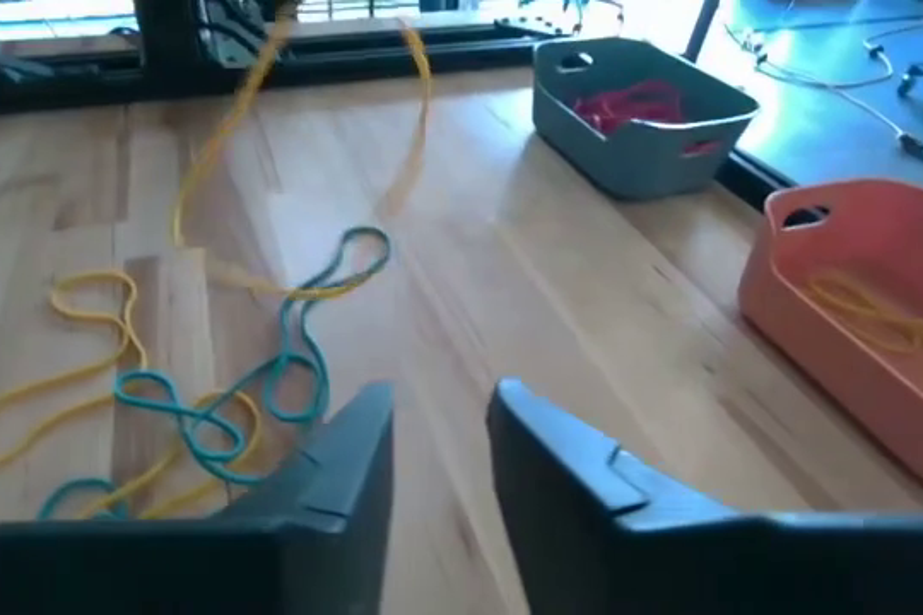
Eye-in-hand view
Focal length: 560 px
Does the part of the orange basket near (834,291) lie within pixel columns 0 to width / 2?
no
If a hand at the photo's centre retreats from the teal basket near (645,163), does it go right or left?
left
